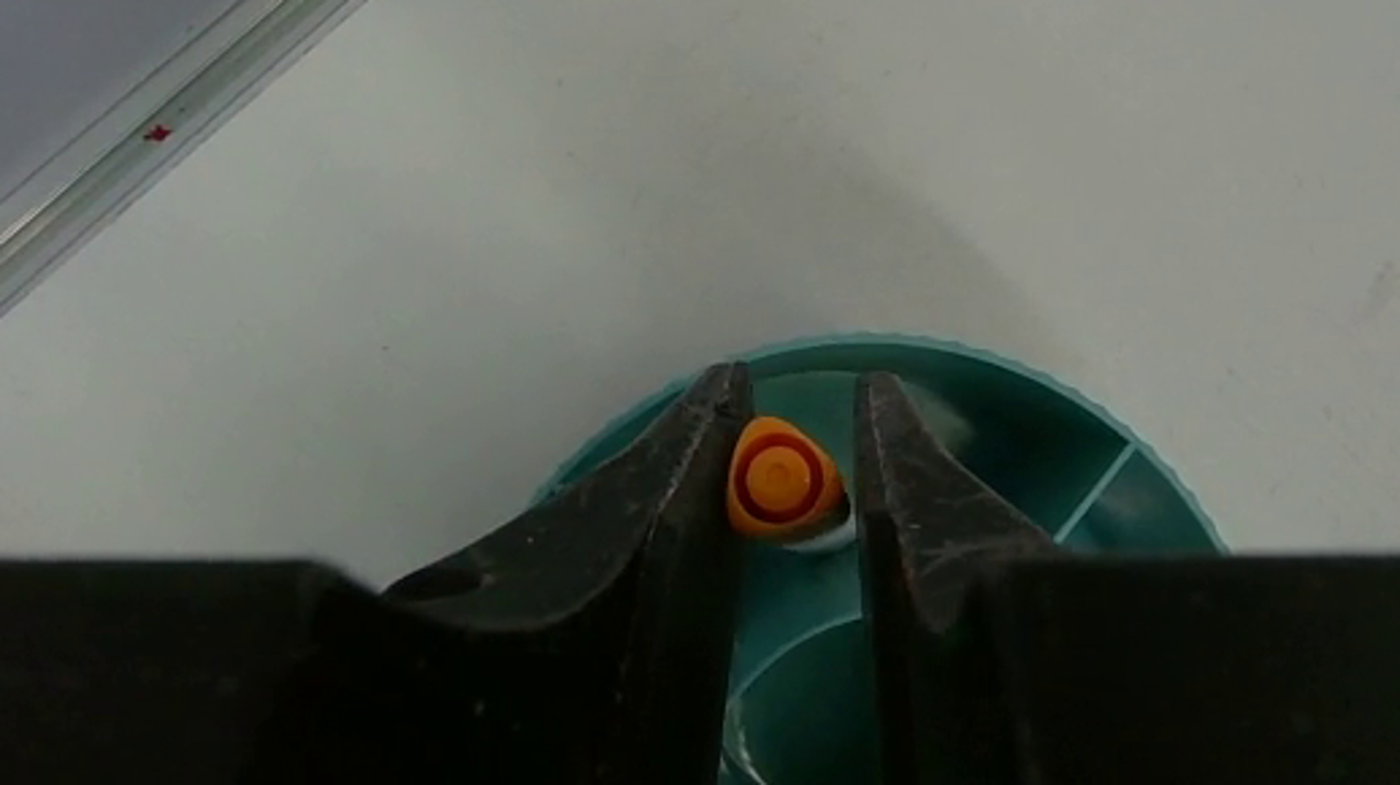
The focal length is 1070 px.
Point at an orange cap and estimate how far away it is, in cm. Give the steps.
Pixel: (783, 480)
Endpoints: (729, 479), (838, 479)
Span in the image = 838 - 729 = 109 px
Actual span ~ 1.3 cm
Depth = focal length * actual span / span in the image = 1070 * 1.3 / 109 = 12.8 cm
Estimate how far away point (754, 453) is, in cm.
12.8
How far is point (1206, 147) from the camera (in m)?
0.306
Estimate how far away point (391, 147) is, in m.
0.280
